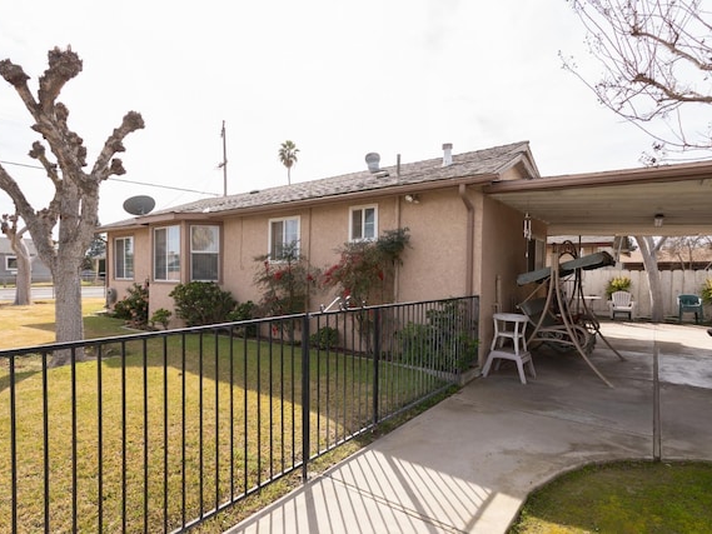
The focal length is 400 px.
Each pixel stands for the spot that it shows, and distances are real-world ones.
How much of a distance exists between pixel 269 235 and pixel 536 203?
584cm

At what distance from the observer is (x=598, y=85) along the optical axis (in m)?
4.10

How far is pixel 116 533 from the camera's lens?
8.23 ft

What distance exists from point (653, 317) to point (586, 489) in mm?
12995

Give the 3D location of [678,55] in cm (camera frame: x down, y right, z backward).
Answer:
(-194, 295, -363)

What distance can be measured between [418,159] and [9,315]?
45.8ft

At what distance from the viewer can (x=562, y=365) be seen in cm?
695

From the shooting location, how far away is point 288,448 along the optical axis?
3692 millimetres

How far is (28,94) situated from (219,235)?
204 inches

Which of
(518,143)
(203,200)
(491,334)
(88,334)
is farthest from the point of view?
(203,200)

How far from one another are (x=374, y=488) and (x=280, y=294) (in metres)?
6.21

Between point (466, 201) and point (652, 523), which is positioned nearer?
point (652, 523)

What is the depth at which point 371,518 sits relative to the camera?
2615mm

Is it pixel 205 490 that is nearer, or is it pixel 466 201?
pixel 205 490

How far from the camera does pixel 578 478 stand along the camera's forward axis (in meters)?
3.18

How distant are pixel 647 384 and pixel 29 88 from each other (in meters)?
10.3

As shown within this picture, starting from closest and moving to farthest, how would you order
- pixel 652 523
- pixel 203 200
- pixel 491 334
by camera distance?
pixel 652 523 → pixel 491 334 → pixel 203 200

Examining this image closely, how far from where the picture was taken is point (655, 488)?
303 cm

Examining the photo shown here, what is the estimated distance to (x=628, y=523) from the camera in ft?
8.57

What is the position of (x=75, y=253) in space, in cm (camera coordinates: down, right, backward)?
(-25, -507, -739)

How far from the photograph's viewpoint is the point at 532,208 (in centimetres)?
777

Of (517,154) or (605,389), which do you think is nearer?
(605,389)

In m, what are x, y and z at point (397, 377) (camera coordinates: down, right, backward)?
(1.44, 0.54, -5.25)
